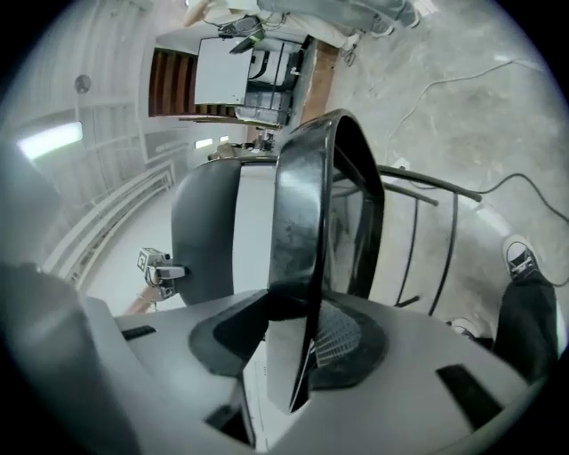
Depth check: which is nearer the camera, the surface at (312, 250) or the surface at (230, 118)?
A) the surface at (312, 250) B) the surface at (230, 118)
A

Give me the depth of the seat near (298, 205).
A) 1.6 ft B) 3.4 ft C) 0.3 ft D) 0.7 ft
C

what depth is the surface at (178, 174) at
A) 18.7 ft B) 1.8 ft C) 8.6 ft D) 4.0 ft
C

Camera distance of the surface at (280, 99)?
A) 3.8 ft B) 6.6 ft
B

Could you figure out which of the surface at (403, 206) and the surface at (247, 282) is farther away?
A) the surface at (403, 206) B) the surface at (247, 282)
B

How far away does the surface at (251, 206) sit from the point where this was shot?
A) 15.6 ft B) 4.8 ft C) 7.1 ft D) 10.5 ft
C

